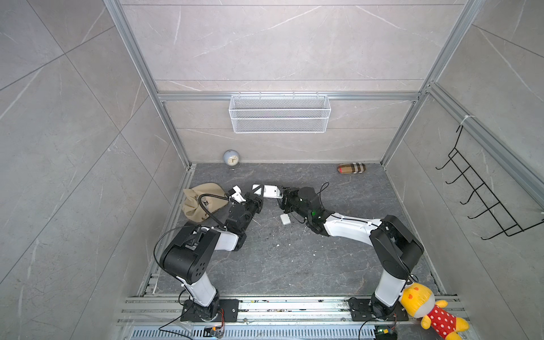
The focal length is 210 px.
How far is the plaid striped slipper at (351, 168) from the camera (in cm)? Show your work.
Real size ≈ 16.0 cm
Endpoints: (337, 168), (365, 168)
Size in the image = 365 - 337 = 28 px
Distance = focal length * real size / size in the image = 210 * 16.0 / 28 = 120.0 cm
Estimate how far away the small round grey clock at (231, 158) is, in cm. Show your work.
Real size ≈ 12.2 cm
Endpoints: (231, 148), (231, 169)
Size in the image = 169 - 148 = 21 px
Distance = focal length * real size / size in the image = 210 * 12.2 / 21 = 122.0 cm
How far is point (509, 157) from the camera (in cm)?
58.6
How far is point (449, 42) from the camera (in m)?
0.773
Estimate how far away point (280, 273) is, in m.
0.835
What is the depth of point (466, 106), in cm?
74.8
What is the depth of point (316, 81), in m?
0.902
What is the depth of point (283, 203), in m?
0.807
